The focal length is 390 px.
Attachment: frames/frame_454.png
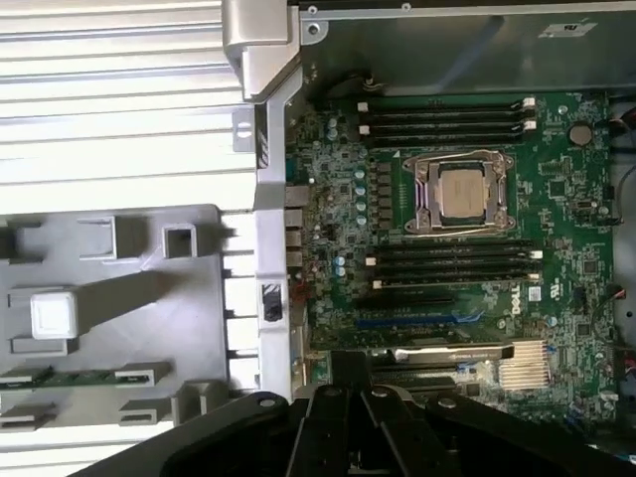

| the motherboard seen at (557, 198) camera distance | 0.356 metres |
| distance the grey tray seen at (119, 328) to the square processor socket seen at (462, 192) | 0.345 metres |
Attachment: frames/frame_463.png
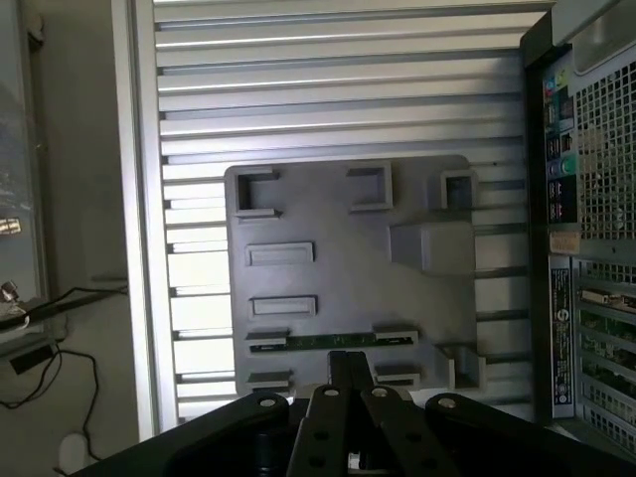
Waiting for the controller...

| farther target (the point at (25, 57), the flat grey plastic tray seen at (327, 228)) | the point at (25, 57) |
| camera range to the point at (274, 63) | 0.353 metres |
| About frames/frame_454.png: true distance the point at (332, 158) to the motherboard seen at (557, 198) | 0.210 metres |
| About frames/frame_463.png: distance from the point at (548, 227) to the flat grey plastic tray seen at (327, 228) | 0.190 metres |
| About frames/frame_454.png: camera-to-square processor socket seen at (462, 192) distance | 0.351 metres |
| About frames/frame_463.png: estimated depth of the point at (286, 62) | 0.353 metres |
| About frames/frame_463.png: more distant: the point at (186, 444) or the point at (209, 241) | the point at (209, 241) |
